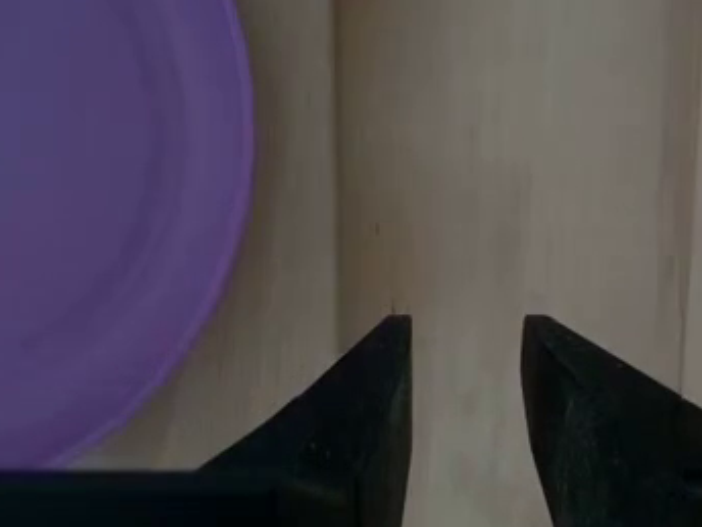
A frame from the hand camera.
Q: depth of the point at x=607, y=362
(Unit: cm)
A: about 8.4 centimetres
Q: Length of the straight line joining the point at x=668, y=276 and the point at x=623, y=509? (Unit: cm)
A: about 19.0 centimetres
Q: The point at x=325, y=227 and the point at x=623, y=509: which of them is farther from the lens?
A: the point at x=325, y=227
